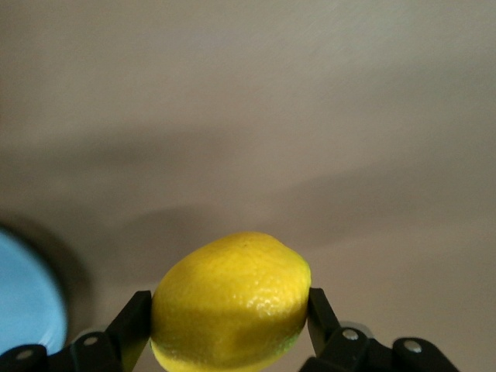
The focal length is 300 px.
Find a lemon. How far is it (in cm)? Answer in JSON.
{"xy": [229, 304], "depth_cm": 12.6}
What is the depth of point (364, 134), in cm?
25.8
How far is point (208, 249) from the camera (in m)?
0.15
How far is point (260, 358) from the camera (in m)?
0.13
